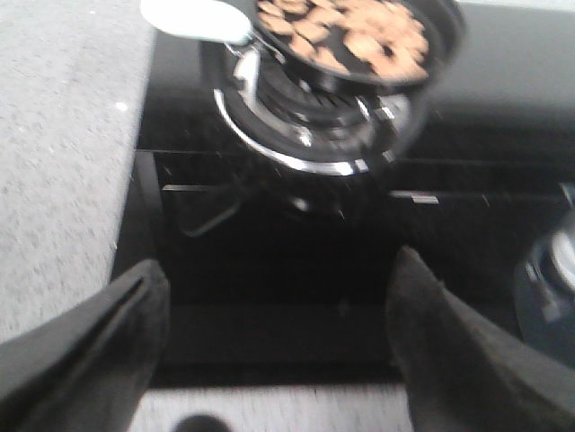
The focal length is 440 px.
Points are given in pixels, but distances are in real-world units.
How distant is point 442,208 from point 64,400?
1.016ft

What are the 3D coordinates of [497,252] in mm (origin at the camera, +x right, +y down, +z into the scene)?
(150, 41, 319)

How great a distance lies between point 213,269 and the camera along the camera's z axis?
0.28 m

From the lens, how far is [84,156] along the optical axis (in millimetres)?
328

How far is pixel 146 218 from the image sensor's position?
0.30m

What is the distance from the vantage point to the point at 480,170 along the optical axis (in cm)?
36.5

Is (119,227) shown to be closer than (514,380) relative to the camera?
No

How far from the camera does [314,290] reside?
28.4cm

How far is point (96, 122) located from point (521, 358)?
1.132 feet

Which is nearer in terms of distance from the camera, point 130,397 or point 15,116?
point 130,397

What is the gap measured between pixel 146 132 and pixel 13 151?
0.09m

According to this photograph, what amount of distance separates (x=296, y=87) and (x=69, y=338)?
295 mm

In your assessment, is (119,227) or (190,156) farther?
(190,156)

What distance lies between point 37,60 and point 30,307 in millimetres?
227

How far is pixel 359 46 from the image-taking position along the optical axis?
0.32m

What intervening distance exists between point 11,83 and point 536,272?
430 millimetres

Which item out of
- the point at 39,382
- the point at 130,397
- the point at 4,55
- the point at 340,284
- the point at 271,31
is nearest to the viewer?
the point at 39,382

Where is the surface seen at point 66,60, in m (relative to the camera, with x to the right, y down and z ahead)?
(-0.192, -0.117, 0.386)

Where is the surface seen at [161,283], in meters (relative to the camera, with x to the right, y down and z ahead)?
(-0.029, 0.020, 0.102)

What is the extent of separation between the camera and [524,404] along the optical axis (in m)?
0.06

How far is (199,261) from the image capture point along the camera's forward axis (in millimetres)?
287

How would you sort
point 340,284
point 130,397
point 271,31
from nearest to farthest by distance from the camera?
point 130,397
point 340,284
point 271,31

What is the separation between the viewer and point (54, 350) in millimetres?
69
